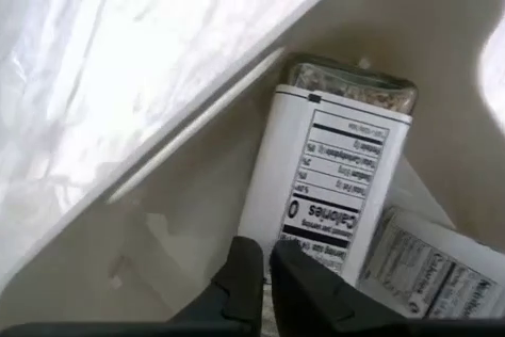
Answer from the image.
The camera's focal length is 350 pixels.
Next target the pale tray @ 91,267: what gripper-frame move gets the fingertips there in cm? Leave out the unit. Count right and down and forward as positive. -7.2, 2.5, 3.3
